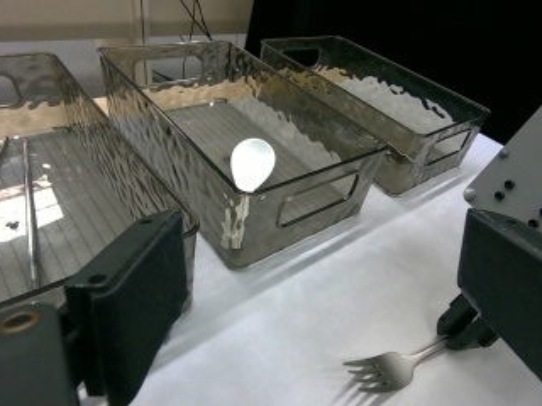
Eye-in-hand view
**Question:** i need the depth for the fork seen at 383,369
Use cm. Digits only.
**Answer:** 23.0

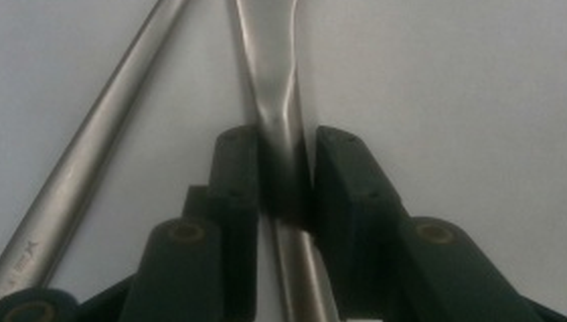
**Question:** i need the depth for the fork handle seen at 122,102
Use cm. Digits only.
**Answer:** 10.2

